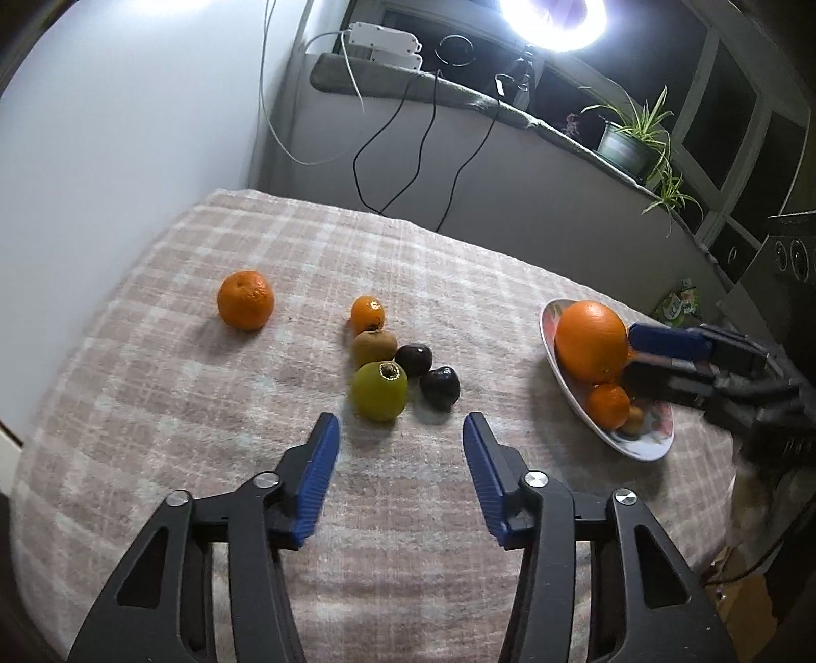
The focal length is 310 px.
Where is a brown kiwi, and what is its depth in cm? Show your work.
Position in the image: (374, 346)
Endpoints: (351, 353), (396, 340)
Size in the image = √((396 - 351)² + (353 - 340)²) = 47 px
Real size ≈ 3.0 cm
Distance = focal length × real size / size in the image = 310 × 3.0 / 47 = 19.8 cm
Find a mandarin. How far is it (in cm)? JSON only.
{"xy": [245, 300], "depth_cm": 17.4}
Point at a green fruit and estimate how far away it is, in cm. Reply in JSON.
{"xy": [379, 391], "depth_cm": 16.5}
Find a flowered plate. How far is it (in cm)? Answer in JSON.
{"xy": [640, 444], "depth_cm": 19.5}
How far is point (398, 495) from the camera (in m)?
0.147
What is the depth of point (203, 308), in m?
0.189
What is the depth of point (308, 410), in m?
0.167
